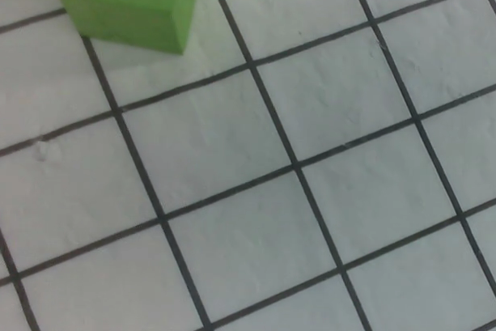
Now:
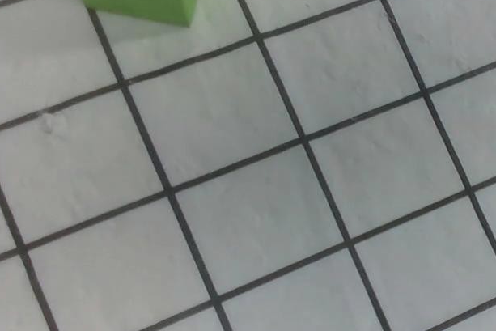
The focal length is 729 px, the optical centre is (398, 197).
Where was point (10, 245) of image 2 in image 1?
[4, 273]
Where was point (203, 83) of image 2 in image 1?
[197, 111]
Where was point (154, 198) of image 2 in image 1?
[147, 225]
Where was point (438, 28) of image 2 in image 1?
[430, 55]
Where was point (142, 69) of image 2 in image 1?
[136, 96]
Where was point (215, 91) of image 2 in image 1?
[209, 118]
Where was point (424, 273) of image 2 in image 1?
[417, 299]
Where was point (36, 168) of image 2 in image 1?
[30, 196]
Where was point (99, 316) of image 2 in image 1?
out of view
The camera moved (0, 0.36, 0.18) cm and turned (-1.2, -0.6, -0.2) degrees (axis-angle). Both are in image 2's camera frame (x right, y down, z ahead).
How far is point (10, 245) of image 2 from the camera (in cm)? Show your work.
Match in image 1: (4, 273)
Lens distortion: small
Corrected for the turn = (4, 273) rotated by (1.2, 0.6, 0.2) degrees = (14, 256)
Parallax in y = 256 - 245 = 11 px
Pixels from centre = 256 - 197 = 59 px
Depth = (focal length · move down - pixels from centre · move ahead) / parallax = (729 · 0.36 - 59 · 0.18) / 11 = (262.44 - 10.62) / 11 = 251.82 / 11 = 22.9 cm
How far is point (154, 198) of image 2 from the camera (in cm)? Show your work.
Match in image 1: (147, 225)
Lens distortion: small
Corrected for the turn = (147, 225) rotated by (1.2, 0.6, 0.2) degrees = (156, 209)
Parallax in y = 209 - 198 = 11 px
Pixels from centre = 209 - 197 = 12 px
Depth = (focal length · move down - pixels from centre · move ahead) / parallax = (729 · 0.36 - 12 · 0.18) / 11 = (262.44 - 2.16) / 11 = 260.28 / 11 = 23.7 cm
